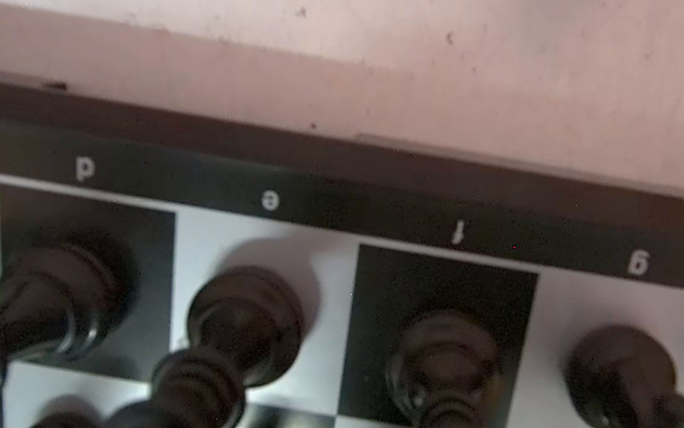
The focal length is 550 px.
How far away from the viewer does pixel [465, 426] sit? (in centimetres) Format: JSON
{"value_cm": 7.0}
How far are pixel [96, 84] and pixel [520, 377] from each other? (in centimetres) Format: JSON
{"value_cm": 9.5}
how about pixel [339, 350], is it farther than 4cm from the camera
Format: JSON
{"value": true}
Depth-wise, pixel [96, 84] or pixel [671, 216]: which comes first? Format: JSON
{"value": "pixel [671, 216]"}
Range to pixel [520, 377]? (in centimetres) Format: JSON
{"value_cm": 9.6}
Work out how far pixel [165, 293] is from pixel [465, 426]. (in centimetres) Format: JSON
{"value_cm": 5.8}
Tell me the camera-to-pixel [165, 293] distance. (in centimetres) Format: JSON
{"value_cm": 10.2}
